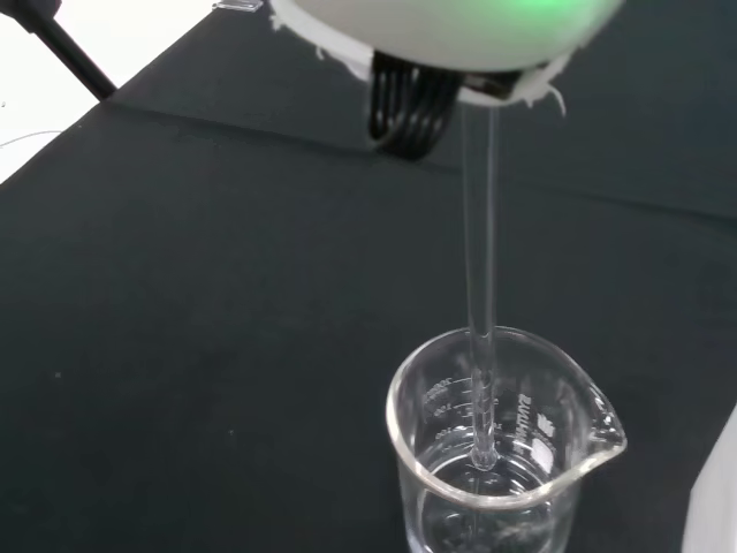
From this vantage point, how far off is point (112, 277) in centimeters?

42.3

Tell me the distance between the camera and the rod near (480, 300). In centimeters, please.

38.4

Point (240, 323) — depth in centimeters?

38.9

How far is point (112, 277) to the rod near (480, 300) in centimeters?

21.9

What's the depth to point (507, 248) in centimeters?

41.1

